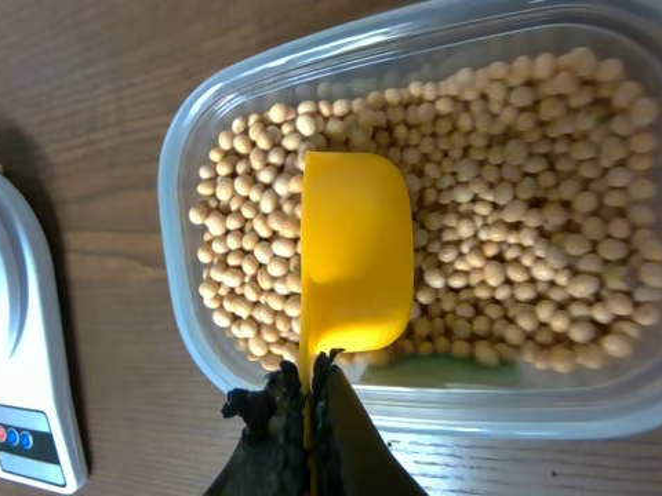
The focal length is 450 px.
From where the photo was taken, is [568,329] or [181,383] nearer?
[568,329]

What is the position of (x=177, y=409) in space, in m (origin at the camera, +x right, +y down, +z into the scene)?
(-0.091, 0.096, 0.258)

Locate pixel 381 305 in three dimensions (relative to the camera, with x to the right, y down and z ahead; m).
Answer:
(0.014, 0.016, 0.129)

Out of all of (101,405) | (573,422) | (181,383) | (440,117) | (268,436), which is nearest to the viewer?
(268,436)

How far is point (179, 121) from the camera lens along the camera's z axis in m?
0.148

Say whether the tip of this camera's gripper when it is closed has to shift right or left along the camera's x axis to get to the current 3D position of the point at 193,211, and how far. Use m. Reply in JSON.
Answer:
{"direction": "left", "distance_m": 0.042}

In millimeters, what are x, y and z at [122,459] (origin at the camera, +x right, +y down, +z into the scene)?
(-135, 137, 278)

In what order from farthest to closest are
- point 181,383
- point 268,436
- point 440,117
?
point 181,383 > point 440,117 > point 268,436

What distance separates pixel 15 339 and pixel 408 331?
0.244 meters

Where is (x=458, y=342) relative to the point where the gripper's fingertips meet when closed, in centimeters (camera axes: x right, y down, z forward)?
(5.0, -0.3, 5.8)

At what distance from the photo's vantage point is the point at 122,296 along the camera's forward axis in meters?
0.262

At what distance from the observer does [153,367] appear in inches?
10.24

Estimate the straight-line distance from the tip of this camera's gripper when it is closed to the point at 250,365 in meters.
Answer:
0.068

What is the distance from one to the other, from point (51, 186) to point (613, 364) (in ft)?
0.990

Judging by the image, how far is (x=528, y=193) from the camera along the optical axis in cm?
14.2

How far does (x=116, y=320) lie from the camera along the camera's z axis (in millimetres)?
265

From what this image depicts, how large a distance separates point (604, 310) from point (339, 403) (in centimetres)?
9.4

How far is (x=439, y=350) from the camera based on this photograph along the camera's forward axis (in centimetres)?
15.7

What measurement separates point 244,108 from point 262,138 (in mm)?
12

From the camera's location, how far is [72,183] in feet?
0.870

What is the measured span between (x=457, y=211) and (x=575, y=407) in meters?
0.065

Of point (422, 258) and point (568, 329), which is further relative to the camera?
point (422, 258)

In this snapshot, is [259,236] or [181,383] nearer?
[259,236]

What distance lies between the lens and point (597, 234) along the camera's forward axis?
0.442 ft

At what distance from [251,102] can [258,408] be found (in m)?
0.105

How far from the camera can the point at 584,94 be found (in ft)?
0.425

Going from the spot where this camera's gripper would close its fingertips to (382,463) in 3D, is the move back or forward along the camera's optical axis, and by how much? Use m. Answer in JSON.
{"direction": "back", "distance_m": 0.033}
